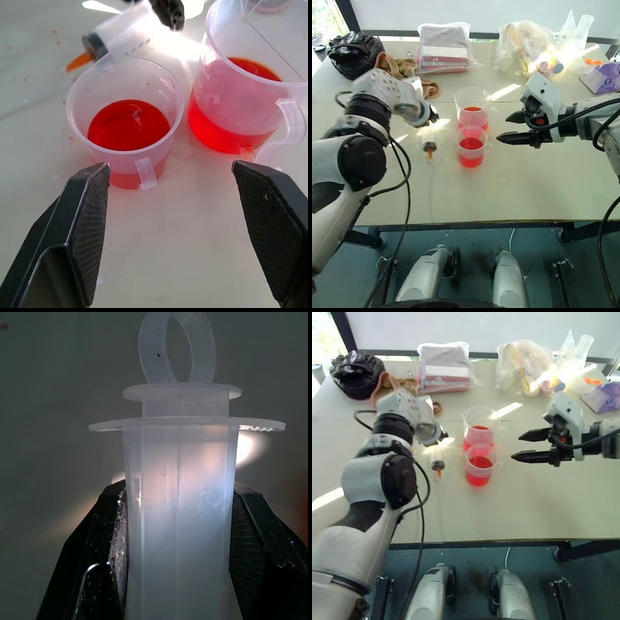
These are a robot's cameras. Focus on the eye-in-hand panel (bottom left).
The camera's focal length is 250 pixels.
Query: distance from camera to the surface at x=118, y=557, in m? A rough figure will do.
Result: 0.07 m
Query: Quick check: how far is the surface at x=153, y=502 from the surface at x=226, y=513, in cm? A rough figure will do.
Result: 2 cm
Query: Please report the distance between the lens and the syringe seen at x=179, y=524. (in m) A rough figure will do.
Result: 0.07 m
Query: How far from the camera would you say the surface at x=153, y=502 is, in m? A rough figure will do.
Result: 0.07 m
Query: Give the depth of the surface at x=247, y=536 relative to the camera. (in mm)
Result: 67 mm
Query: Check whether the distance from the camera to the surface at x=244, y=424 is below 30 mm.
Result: No
